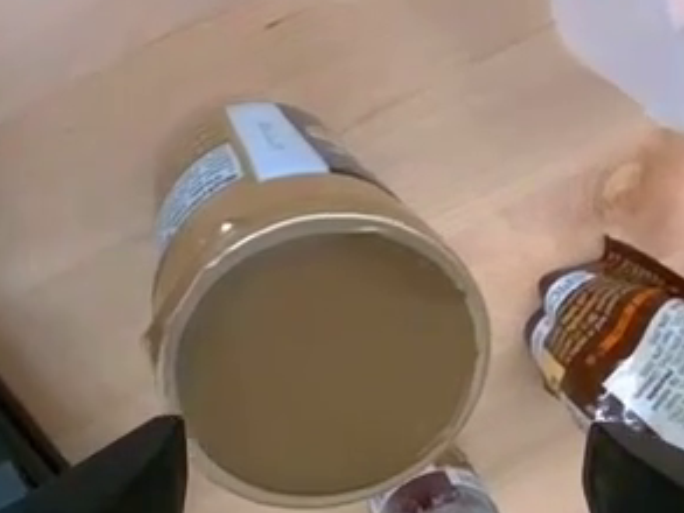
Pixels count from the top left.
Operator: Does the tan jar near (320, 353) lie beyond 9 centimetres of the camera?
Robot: yes
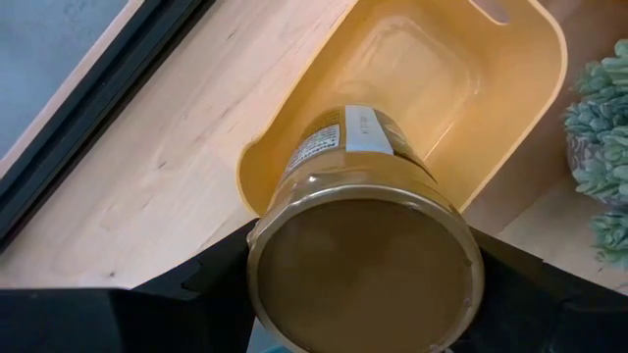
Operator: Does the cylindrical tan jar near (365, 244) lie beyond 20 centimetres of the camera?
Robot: no
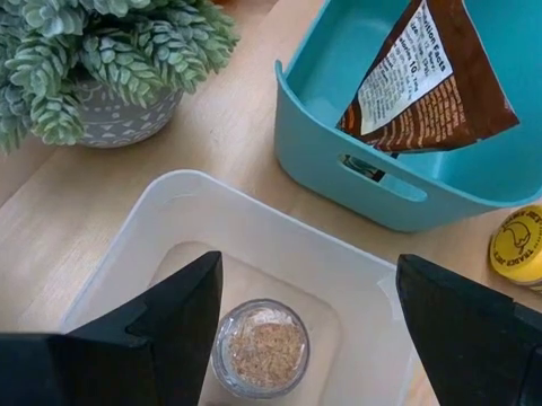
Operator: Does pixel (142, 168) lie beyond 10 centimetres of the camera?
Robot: yes
